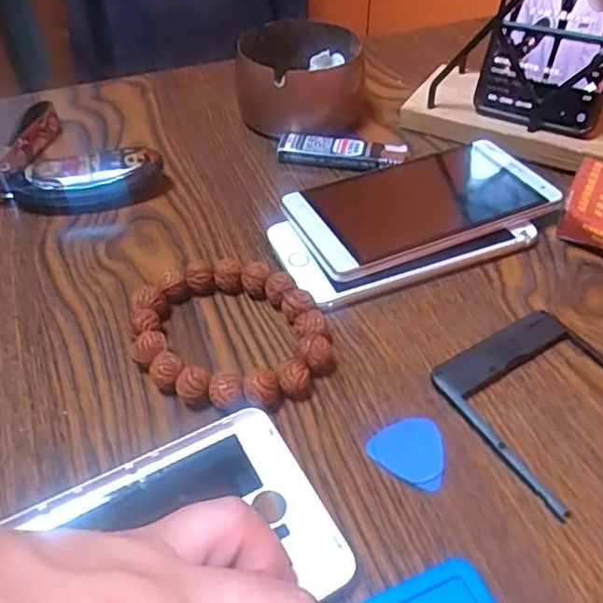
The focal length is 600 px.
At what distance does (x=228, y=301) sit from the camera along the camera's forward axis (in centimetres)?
29.9

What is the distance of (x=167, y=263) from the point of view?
31.7 centimetres

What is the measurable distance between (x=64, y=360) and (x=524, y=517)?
0.200m

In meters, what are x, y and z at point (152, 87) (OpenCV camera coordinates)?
(-0.114, -0.164, 0.452)

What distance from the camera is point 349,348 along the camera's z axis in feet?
0.907

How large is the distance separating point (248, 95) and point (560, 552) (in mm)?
309

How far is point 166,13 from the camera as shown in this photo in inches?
34.23

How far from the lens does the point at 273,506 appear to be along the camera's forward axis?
0.228 metres

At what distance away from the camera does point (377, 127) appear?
40.7 cm

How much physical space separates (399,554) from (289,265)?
14.5 cm

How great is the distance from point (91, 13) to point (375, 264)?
2.657 feet

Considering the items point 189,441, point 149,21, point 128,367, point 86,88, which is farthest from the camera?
point 149,21

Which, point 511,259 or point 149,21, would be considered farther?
point 149,21

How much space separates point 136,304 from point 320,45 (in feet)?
0.785

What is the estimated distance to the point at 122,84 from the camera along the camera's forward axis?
1.465 feet

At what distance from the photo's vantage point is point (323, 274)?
11.71 inches

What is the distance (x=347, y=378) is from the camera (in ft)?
0.870

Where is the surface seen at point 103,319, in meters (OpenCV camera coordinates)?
(-0.096, 0.008, 0.292)

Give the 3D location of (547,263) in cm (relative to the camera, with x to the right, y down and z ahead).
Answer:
(12.9, -2.0, 31.6)

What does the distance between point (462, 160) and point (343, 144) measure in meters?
0.075

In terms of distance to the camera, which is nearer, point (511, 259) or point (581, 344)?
point (581, 344)

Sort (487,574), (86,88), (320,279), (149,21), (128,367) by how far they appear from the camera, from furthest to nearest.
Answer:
(149,21) > (86,88) > (320,279) > (128,367) > (487,574)

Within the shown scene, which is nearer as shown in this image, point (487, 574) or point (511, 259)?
point (487, 574)
